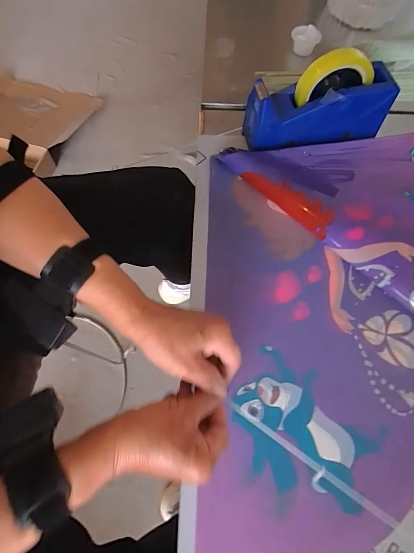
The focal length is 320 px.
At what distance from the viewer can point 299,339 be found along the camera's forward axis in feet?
1.27

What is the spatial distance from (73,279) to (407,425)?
374mm

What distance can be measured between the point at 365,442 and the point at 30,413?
326mm

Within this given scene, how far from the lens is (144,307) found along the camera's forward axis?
11.31 inches

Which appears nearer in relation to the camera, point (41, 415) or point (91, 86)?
point (41, 415)

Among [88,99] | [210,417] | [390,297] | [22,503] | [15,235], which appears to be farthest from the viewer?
[88,99]

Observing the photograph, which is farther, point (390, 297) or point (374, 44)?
point (374, 44)

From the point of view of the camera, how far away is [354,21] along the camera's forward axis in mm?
570

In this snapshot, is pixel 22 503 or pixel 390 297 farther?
pixel 390 297

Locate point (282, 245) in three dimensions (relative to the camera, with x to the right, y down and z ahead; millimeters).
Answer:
(104, -43, 429)

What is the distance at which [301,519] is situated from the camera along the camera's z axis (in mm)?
329

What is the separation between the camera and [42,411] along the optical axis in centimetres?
27.5

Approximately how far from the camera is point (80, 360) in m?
0.81

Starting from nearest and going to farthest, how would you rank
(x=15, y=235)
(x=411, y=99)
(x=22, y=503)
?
(x=22, y=503) → (x=15, y=235) → (x=411, y=99)

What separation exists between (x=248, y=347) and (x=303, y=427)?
10.0 centimetres

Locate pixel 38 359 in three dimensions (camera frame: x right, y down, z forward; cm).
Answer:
(-20.8, 10.1, 41.0)

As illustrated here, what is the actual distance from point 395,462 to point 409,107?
1.732 feet

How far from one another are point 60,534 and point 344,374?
0.34 meters

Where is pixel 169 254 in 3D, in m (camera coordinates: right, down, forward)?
(-0.055, -0.035, 0.480)

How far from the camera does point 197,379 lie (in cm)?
29.7

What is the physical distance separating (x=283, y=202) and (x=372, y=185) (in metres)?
0.13

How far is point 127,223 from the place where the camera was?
1.467 ft

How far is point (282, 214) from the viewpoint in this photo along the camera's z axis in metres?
0.44
